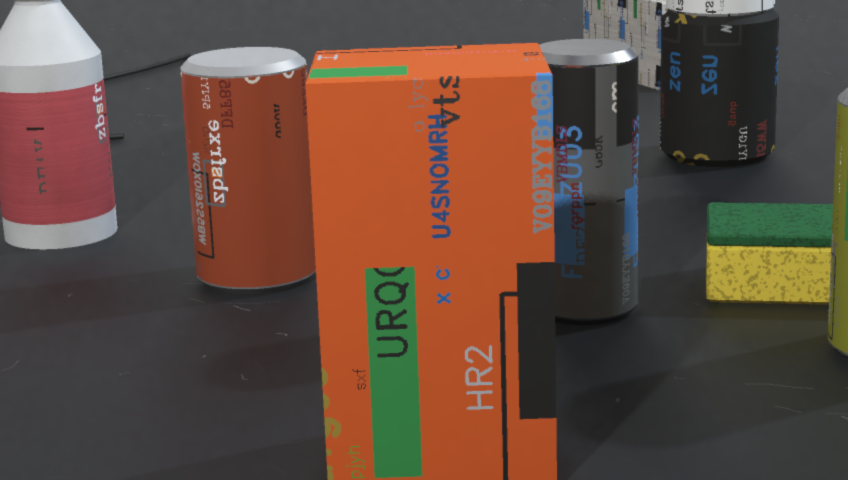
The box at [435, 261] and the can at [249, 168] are 10.4 inches apart.
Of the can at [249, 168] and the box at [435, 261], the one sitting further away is the can.
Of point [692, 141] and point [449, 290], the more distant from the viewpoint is point [692, 141].
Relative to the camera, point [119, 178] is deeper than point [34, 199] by 6.5 inches.
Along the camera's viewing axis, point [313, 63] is 23.7 inches out.
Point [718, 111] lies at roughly 41.7 inches from the camera.
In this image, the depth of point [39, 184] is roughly 36.8 inches.
